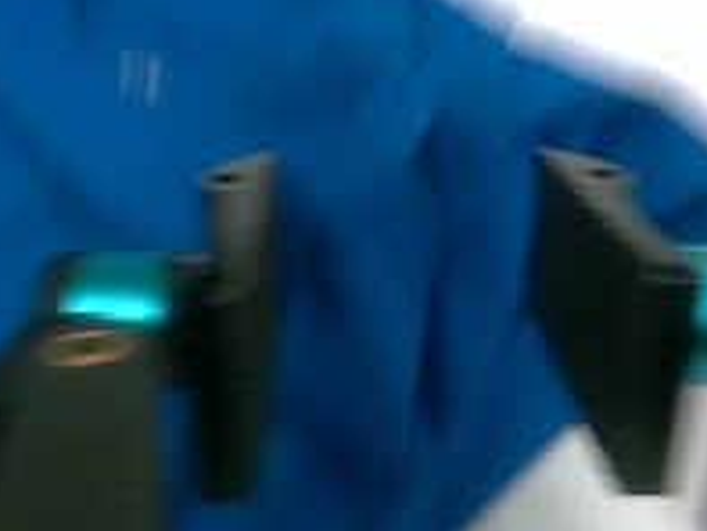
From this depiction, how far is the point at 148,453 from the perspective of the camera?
0.059 meters

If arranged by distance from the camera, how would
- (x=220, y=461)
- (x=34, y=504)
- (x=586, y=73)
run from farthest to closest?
(x=586, y=73) > (x=220, y=461) > (x=34, y=504)

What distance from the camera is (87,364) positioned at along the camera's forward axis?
0.069m

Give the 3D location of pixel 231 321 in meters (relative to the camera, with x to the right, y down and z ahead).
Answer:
(-0.012, 0.006, 0.080)

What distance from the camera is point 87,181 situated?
0.624 ft

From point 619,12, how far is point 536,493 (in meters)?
0.119

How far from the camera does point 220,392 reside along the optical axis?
0.083 metres

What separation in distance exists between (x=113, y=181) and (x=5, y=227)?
0.029m

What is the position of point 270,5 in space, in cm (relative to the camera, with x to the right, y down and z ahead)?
(-2.2, -6.8, 20.1)

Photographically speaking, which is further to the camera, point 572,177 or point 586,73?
point 586,73

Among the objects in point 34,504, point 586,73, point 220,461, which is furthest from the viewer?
point 586,73

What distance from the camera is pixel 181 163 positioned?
0.188m

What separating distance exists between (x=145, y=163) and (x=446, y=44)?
7.9 centimetres

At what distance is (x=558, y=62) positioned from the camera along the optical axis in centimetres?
17.8

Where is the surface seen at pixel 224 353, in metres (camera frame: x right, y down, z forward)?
(-0.013, 0.009, 0.081)

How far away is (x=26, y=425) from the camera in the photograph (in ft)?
0.202

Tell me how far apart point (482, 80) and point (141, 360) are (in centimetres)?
12.8

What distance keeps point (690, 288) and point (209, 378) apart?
50 millimetres

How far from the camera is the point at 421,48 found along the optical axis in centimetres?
18.2

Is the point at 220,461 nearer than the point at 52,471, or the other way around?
the point at 52,471

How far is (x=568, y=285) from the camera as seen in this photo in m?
0.102

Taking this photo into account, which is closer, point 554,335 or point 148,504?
point 148,504

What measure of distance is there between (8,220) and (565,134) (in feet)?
0.437
